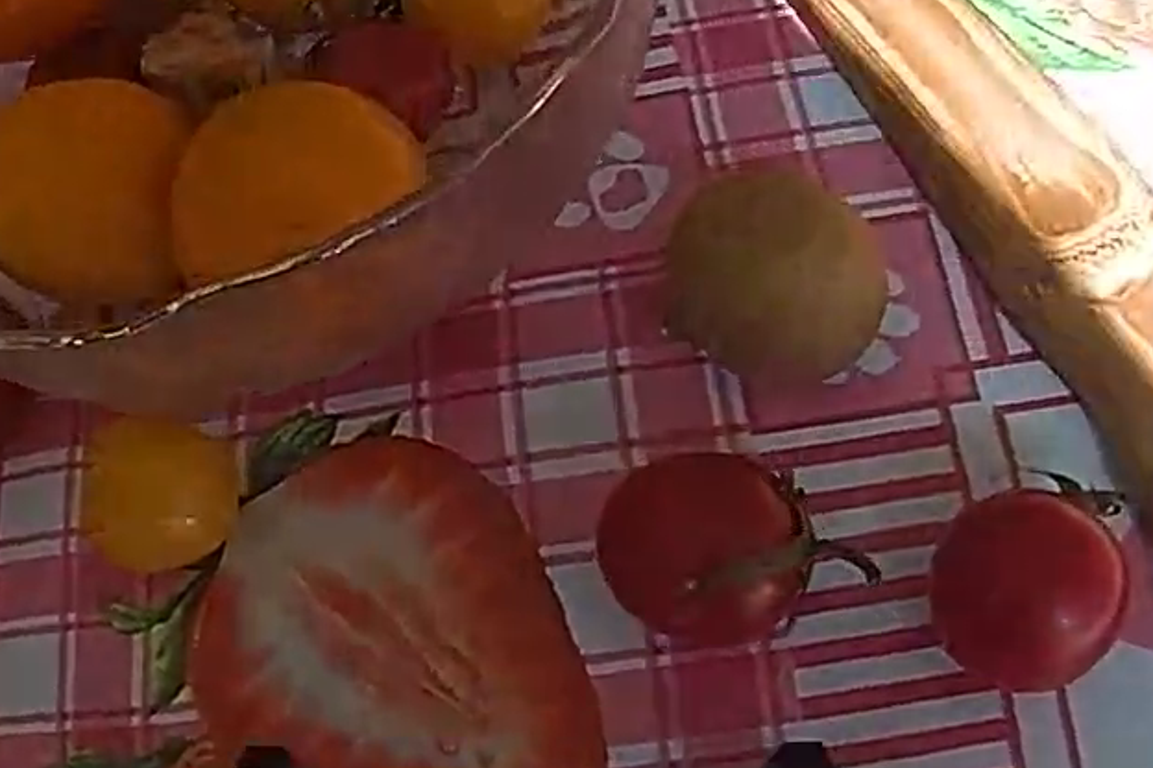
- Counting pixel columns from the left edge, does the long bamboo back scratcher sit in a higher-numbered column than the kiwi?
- yes
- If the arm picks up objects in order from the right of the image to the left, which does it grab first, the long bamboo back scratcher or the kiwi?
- the long bamboo back scratcher
